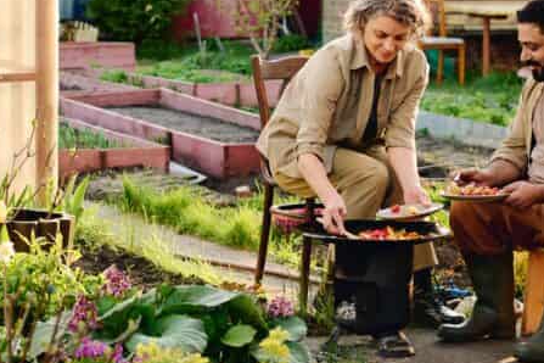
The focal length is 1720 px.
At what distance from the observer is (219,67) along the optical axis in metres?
20.7

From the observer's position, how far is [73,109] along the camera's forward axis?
15397mm

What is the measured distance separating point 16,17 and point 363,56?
3.19 m

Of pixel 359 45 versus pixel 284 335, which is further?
pixel 359 45

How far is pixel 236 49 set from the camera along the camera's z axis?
23.1 metres

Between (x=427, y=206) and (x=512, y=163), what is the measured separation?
39 cm

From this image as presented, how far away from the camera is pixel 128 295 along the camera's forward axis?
6.86m

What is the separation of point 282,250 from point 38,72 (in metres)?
1.88

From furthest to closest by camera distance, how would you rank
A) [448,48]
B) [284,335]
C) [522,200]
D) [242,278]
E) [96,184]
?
[448,48] > [96,184] > [242,278] > [522,200] > [284,335]

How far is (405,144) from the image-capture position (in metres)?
7.51

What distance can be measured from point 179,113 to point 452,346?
9.35m

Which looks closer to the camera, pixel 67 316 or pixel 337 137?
pixel 67 316

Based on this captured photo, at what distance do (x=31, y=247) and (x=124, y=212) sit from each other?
9.92ft

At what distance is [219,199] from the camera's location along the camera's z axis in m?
11.3

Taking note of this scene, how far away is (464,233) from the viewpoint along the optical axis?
7073 mm

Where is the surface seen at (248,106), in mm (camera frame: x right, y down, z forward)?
(-225, -730, 16832)

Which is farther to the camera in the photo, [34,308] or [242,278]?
[242,278]

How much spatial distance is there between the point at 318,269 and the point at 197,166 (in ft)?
13.4

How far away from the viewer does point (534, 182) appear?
6993 millimetres

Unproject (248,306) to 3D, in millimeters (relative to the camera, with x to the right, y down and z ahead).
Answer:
(-84, 451, 6264)

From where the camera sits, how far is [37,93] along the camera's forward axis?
998cm

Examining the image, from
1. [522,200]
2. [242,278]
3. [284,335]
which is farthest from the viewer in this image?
[242,278]

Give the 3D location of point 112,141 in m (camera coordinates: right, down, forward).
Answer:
(-1.21, -0.30, 13.10)
